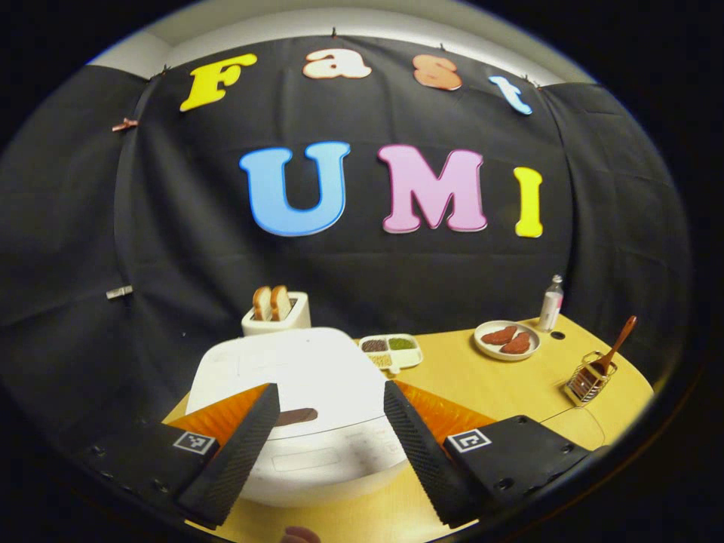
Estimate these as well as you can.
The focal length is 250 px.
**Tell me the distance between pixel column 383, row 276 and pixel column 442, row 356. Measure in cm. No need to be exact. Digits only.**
31

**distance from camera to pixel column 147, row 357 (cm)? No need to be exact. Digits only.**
56

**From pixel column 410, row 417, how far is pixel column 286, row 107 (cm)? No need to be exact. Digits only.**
85

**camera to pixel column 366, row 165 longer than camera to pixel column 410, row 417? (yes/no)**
Yes

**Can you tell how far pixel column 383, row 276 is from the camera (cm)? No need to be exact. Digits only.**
71

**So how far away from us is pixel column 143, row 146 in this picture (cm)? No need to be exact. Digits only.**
48

